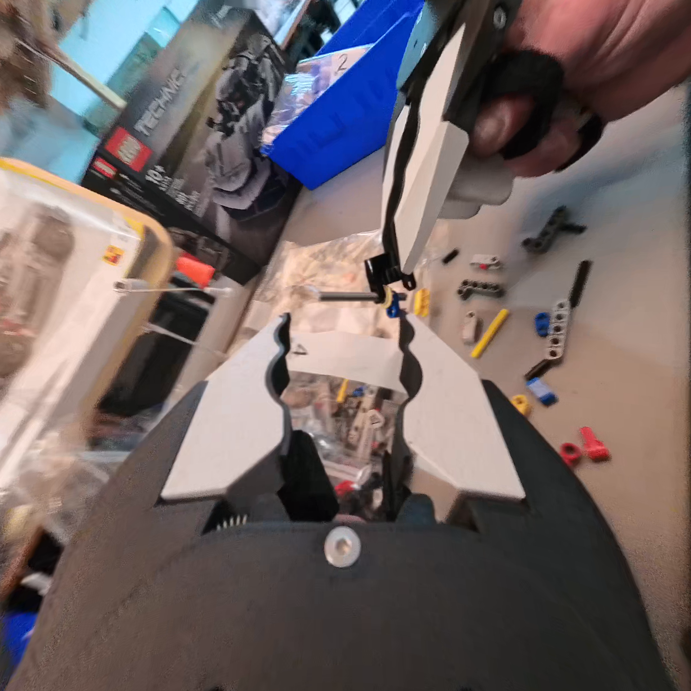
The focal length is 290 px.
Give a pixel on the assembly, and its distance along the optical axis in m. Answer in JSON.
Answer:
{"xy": [385, 275], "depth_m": 0.149}

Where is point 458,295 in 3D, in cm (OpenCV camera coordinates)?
(8.8, -3.9, 22.7)

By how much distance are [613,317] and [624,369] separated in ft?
0.103

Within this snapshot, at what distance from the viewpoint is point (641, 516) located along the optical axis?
0.126m

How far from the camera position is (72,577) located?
0.049 metres

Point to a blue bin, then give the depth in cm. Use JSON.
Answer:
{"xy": [336, 112], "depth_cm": 38.8}

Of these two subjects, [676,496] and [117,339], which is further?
[117,339]

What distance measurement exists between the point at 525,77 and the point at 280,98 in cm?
51.7

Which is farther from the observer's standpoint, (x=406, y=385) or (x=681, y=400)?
(x=681, y=400)

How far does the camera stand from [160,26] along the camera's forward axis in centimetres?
463.5

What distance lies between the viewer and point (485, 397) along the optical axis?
8.5 cm

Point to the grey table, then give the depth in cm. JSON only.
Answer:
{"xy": [617, 336], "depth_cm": 15.8}

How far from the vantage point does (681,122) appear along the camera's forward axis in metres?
0.182

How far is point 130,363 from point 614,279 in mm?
1401

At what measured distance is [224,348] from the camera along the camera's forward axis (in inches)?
19.82

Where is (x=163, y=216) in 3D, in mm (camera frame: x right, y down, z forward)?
(-276, -196, 440)

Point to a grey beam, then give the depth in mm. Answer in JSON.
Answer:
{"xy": [557, 333], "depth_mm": 171}

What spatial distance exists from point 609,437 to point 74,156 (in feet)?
24.608

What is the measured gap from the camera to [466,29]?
0.390ft

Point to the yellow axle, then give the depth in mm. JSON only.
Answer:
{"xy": [489, 333], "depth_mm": 200}

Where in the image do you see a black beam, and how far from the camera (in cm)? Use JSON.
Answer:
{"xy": [480, 289], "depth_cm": 21.5}

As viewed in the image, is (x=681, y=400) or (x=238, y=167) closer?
(x=681, y=400)

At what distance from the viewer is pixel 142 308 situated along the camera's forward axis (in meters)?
0.277
